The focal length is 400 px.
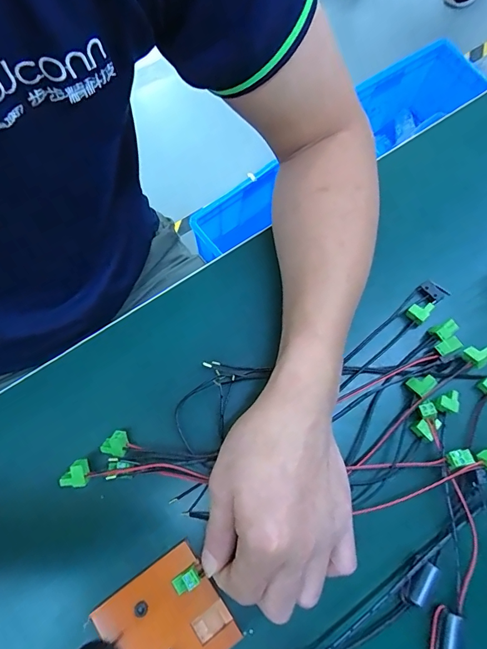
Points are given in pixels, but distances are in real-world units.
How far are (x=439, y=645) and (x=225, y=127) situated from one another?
99.5cm

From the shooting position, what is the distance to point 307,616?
0.965ft

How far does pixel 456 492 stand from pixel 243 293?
0.229 m

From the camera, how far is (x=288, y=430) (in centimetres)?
25.4

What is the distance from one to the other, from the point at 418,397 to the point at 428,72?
4.078 feet

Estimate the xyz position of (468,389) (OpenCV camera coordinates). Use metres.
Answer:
(0.190, 0.054, 0.340)

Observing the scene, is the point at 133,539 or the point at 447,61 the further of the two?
the point at 447,61

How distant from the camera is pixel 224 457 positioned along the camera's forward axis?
0.848 ft

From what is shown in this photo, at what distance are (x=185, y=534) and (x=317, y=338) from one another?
17.3cm

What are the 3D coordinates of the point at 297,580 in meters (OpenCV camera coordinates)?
(0.033, 0.158, 0.250)

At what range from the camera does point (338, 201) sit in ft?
0.986

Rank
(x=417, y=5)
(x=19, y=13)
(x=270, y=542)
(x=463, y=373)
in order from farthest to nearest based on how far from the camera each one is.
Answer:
(x=417, y=5)
(x=463, y=373)
(x=270, y=542)
(x=19, y=13)

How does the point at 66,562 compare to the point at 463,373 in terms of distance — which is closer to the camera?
the point at 66,562

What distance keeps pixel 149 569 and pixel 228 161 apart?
0.929 meters

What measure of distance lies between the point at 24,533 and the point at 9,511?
23 millimetres

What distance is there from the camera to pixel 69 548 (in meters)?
0.314

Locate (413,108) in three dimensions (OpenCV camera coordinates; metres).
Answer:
(0.527, -0.672, 1.256)

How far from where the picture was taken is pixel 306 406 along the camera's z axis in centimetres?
26.2

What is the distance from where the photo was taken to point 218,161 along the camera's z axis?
1.017 metres

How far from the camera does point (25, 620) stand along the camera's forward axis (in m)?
0.280

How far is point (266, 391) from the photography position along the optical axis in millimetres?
266

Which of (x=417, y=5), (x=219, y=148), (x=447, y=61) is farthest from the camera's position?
(x=417, y=5)

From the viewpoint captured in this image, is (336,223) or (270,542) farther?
(336,223)
